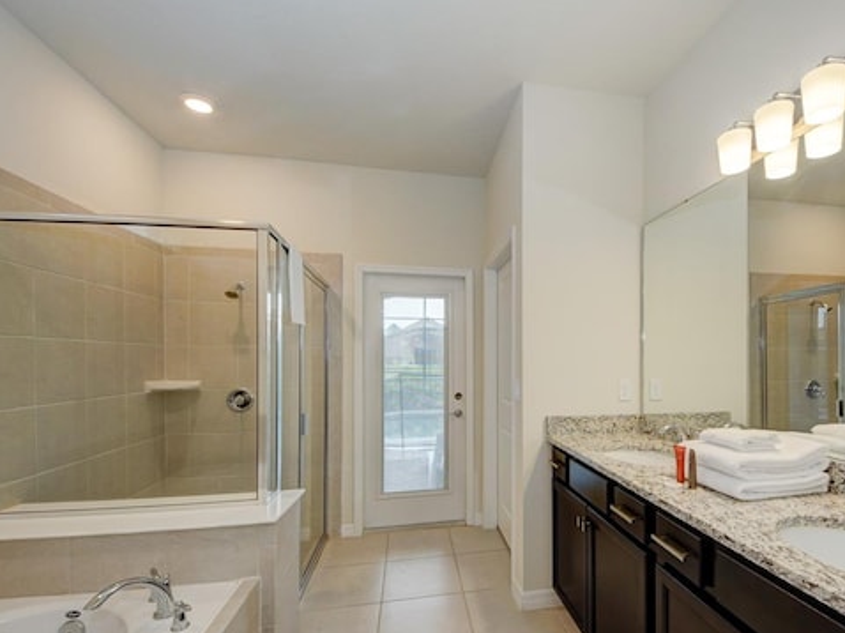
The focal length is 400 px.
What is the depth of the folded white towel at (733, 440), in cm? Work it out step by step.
Endpoints: (698, 434), (777, 443)
Physical size ≈ 26.2 cm
Size in pixels = √((777 − 698)² + (443 − 434)²) = 80 px
Depth = focal length × physical size ÷ size in pixels = 400 × 26.2 ÷ 80 = 131.0 cm
